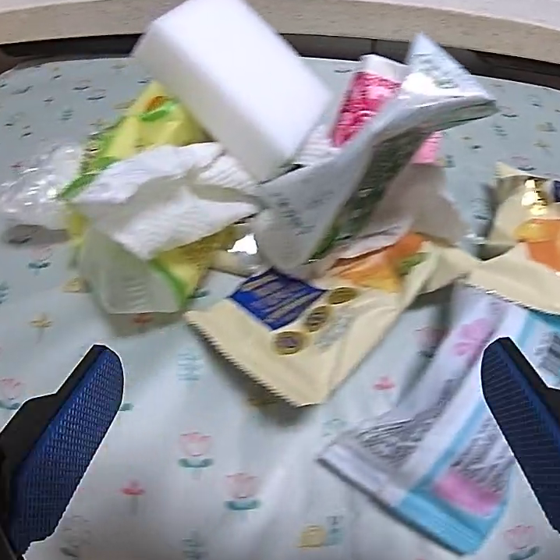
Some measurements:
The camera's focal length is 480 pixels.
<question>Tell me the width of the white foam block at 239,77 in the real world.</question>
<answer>10.0 centimeters</answer>
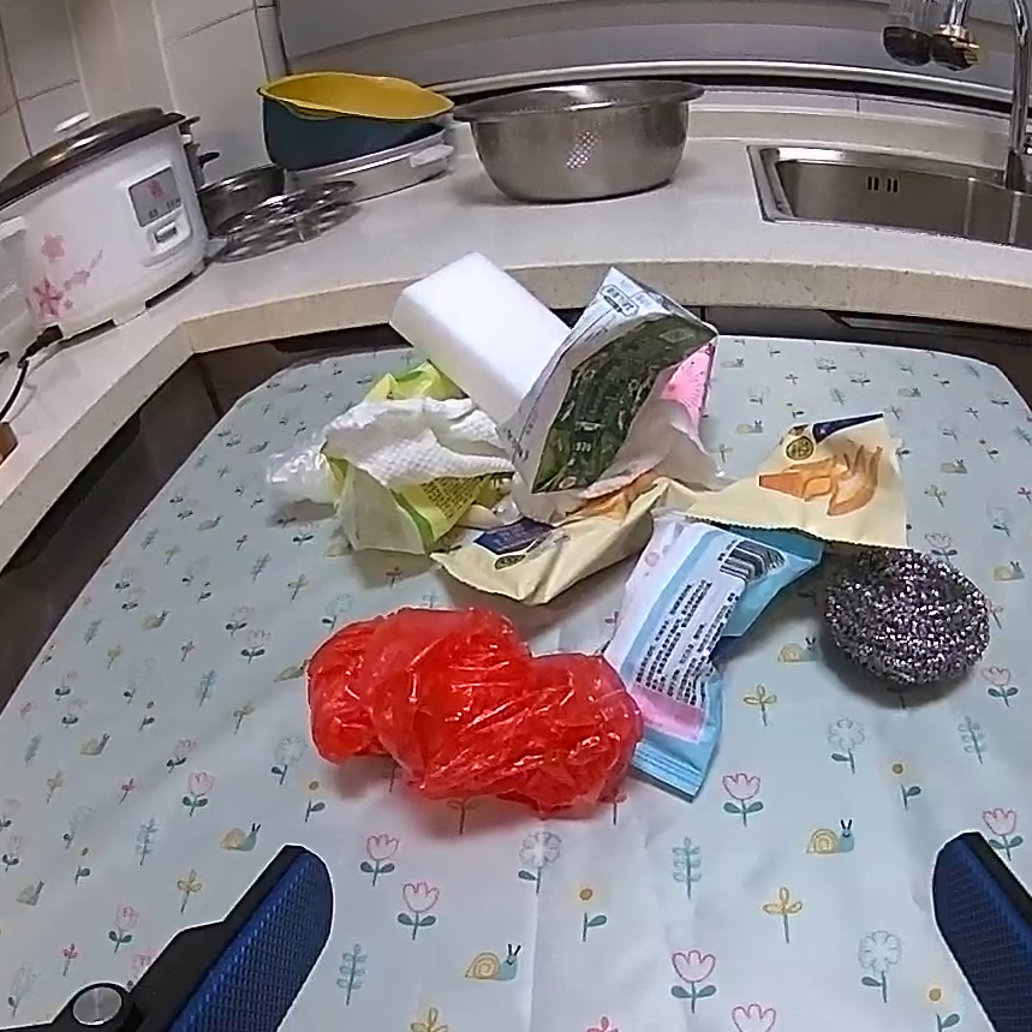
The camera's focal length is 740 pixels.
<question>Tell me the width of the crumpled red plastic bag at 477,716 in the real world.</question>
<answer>7.1 centimeters</answer>
